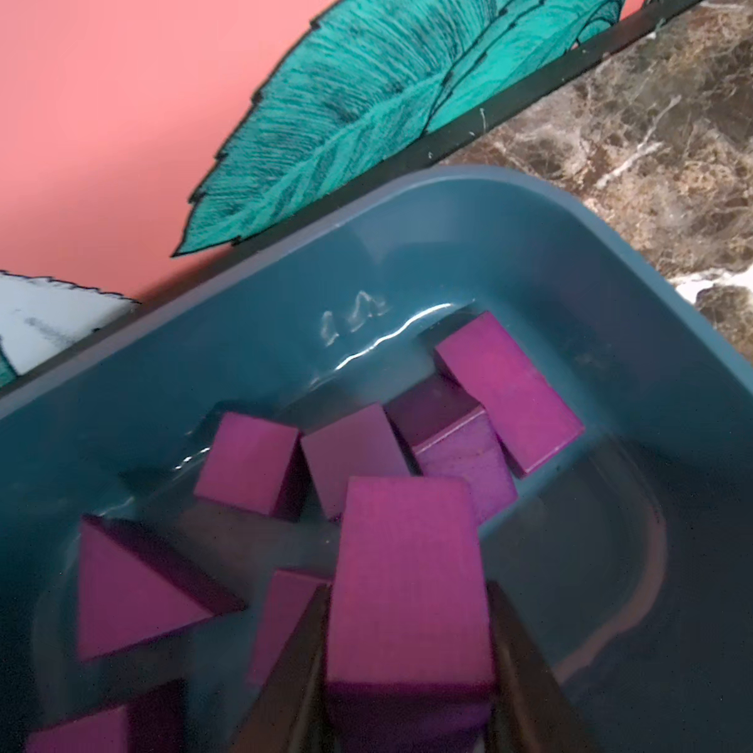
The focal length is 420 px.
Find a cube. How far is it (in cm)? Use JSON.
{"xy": [250, 469], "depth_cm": 14.4}
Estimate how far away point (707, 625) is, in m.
0.117
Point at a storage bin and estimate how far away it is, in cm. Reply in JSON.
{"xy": [566, 260], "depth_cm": 14.3}
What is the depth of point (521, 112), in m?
0.250
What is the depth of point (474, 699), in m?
0.070
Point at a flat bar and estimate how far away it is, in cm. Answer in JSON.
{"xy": [508, 391], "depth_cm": 16.6}
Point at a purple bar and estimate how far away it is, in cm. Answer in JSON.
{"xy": [407, 573], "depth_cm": 8.2}
